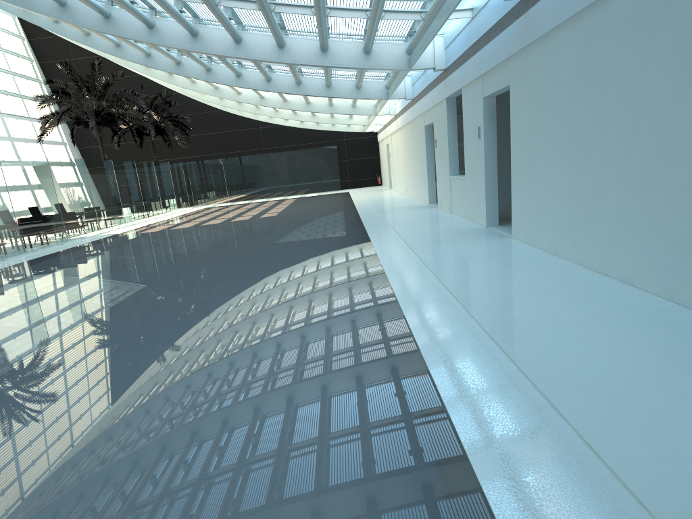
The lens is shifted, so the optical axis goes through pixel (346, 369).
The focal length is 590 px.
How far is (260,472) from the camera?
297cm

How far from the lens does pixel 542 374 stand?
12.2 ft

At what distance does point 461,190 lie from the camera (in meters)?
13.2

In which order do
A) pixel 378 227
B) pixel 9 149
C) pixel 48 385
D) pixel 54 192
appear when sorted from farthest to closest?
pixel 9 149 → pixel 54 192 → pixel 378 227 → pixel 48 385

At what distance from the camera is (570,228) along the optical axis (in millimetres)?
7037

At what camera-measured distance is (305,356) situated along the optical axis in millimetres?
4742

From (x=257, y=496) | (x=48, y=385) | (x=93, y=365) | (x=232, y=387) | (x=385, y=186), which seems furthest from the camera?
(x=385, y=186)

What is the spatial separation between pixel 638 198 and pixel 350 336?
2.91m

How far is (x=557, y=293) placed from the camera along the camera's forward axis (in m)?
5.66

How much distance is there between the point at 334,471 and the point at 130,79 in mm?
39614

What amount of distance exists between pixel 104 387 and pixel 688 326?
4393 mm

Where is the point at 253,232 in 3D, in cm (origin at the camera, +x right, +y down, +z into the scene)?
(-251, -373, 1604)

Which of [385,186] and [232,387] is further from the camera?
[385,186]

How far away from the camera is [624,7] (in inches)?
206

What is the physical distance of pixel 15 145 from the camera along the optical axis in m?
29.7

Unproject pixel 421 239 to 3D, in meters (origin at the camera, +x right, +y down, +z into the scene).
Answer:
(1.34, -2.31, 10.50)

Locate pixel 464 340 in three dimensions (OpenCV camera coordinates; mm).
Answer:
(931, -221, 4625)

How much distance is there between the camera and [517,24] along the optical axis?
808 cm

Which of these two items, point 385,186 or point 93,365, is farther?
point 385,186

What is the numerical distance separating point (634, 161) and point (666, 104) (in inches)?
25.5

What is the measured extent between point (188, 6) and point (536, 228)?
893 centimetres

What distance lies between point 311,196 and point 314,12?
24621 millimetres

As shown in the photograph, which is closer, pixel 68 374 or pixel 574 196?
pixel 68 374
